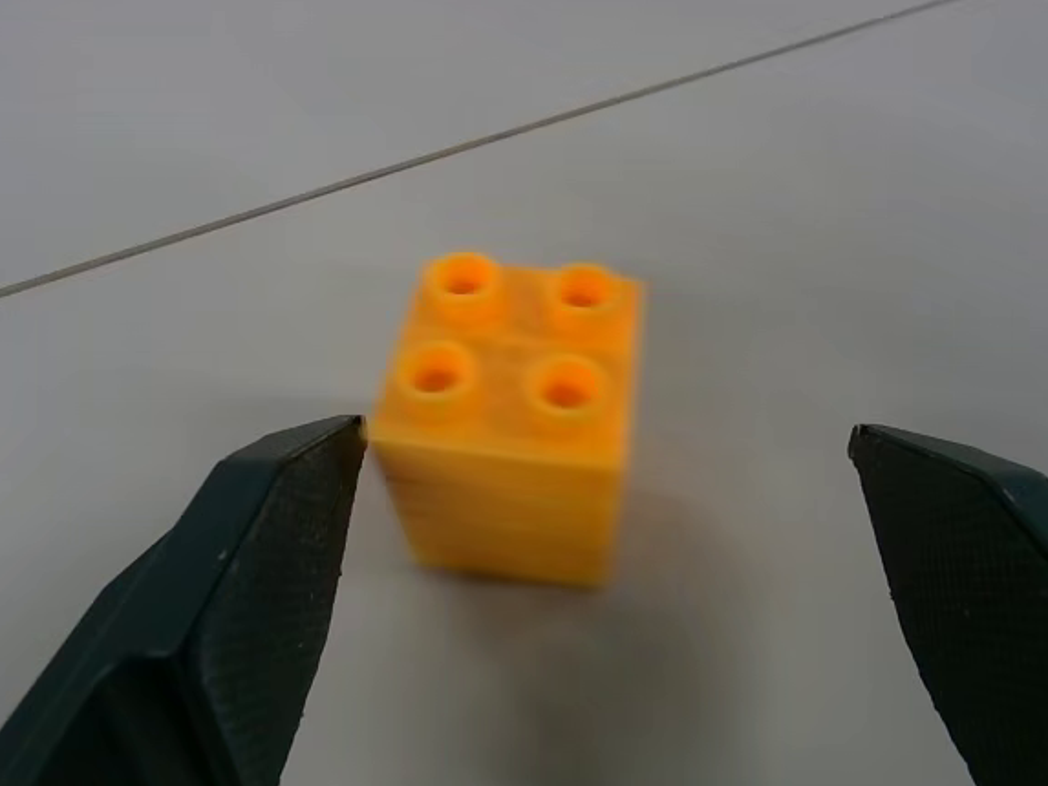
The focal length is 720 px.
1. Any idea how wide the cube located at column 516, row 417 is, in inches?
For the cube located at column 516, row 417, the width is 1.3 in.
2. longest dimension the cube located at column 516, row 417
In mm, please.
The length of the cube located at column 516, row 417 is about 47 mm.
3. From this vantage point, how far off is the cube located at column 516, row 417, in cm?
From the viewpoint of this photo, the cube located at column 516, row 417 is 9.3 cm away.
